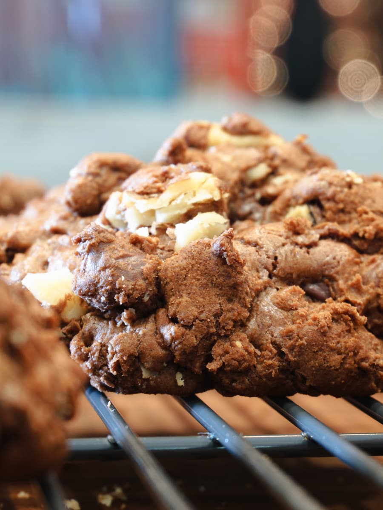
1. Report the point-to-point distance between the nut piece at (163,202) and the white chip in dough at (56,291). (Unit: cm) Answer in JSON.
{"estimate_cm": 2.8}
2. In the real world, how long is the white chip in dough at (56,291)? (Unit: cm) Answer in JSON.
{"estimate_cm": 1.4}
3. What is the length of the nut piece at (163,202) at its widest or tallest, whichever is longer? (Unit: cm) Answer in JSON.
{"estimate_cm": 2.4}
4. Tell me the distance from the camera to the nut piece at (163,202). (Unit: cm) Answer in JSON.
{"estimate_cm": 16.5}
